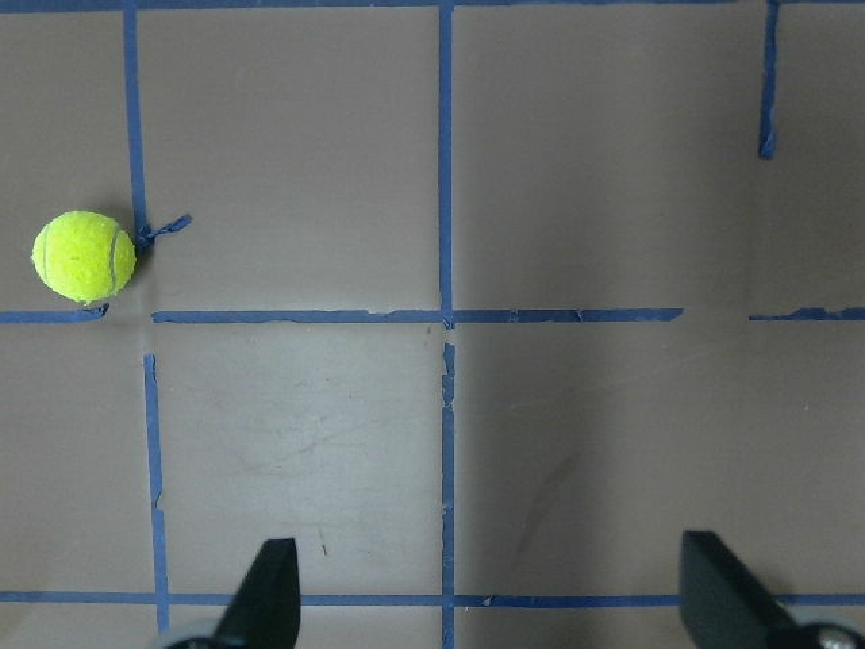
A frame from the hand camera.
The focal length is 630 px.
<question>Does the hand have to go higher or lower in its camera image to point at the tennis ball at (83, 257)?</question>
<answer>up</answer>
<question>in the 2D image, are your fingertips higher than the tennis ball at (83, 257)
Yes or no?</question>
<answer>no</answer>
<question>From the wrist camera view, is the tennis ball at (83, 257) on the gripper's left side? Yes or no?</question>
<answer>yes</answer>
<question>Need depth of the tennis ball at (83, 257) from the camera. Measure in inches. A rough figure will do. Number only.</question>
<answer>17</answer>
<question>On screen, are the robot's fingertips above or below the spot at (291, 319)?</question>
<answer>below</answer>
